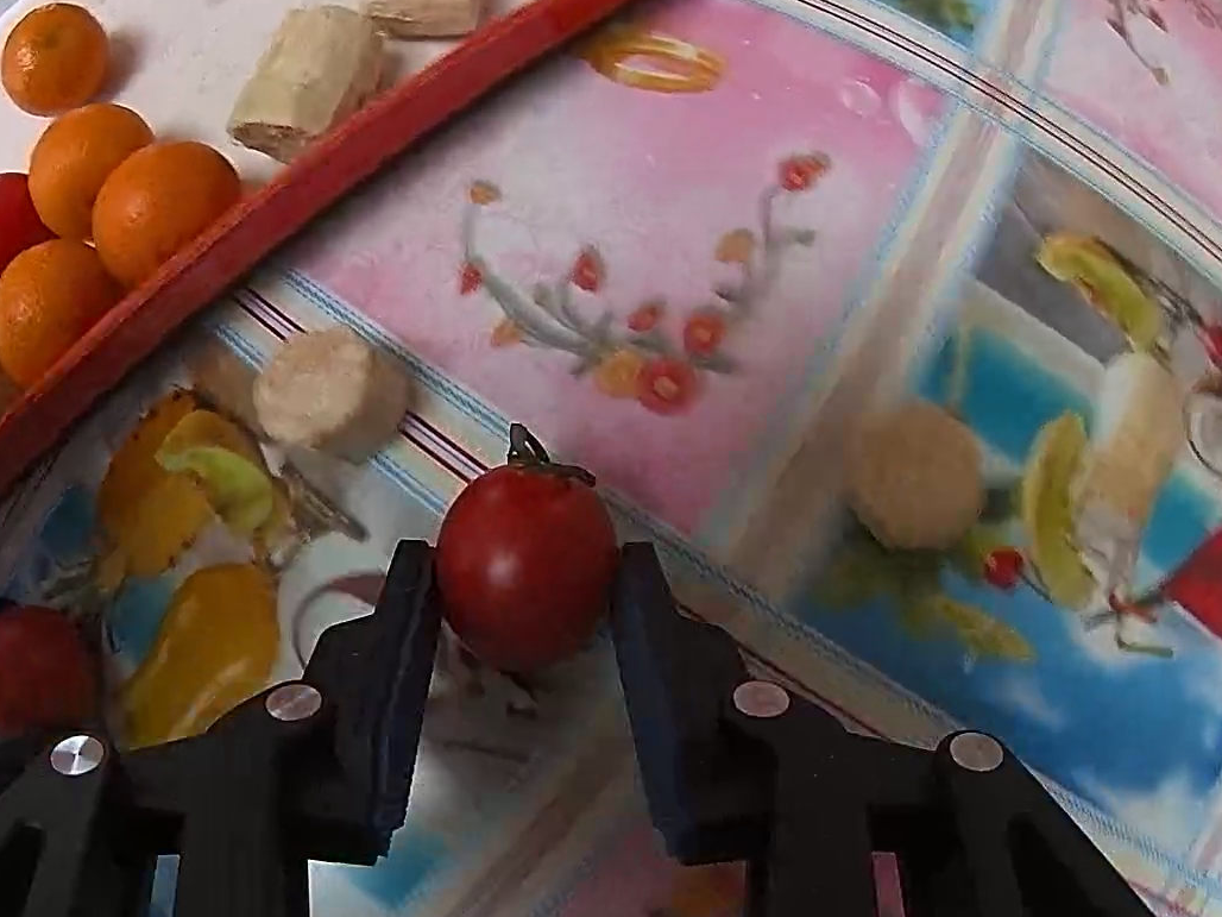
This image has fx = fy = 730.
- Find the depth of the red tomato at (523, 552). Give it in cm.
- 10.7cm
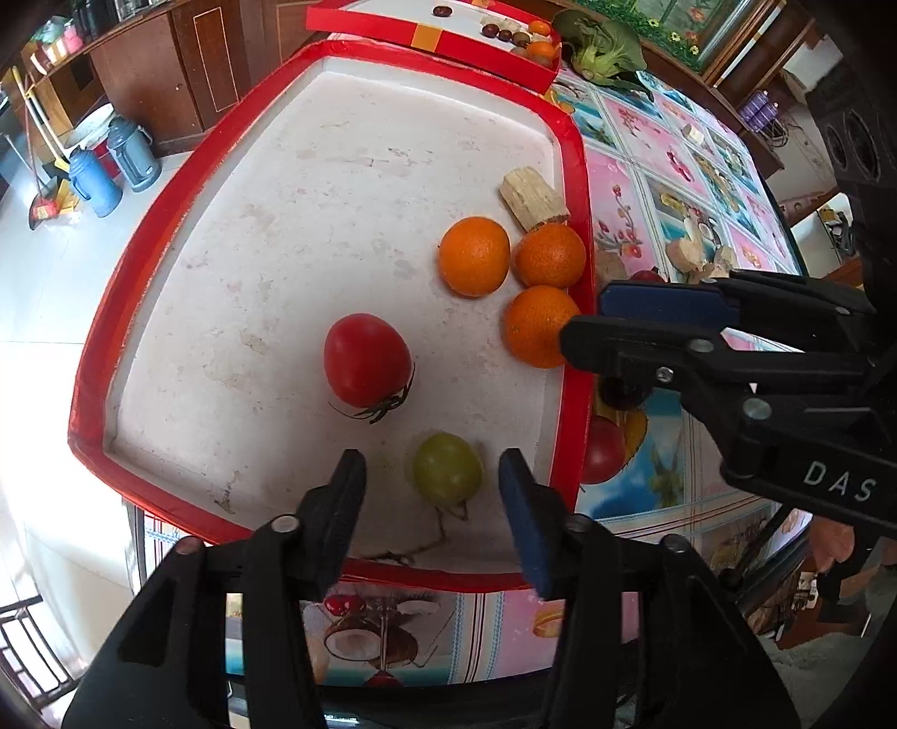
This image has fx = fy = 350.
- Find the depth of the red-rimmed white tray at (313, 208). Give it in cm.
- 15.3cm
